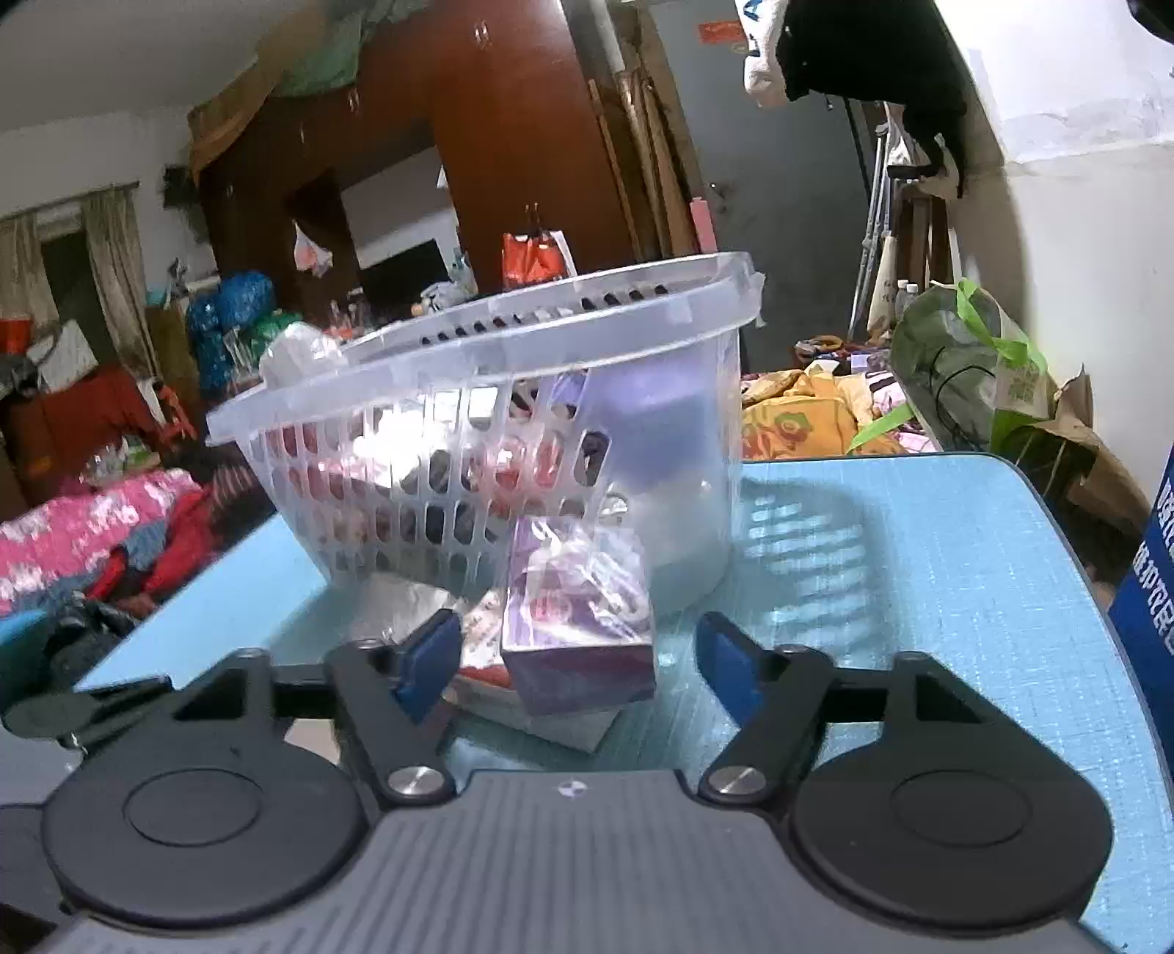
In reality, the small purple carton @ (580, 630) is 0.03 meters wide.
From the lens, the blue package @ (246, 296) is about 2.62 meters away.
The distance from the camera to the small purple carton @ (580, 630) is 0.12 meters.
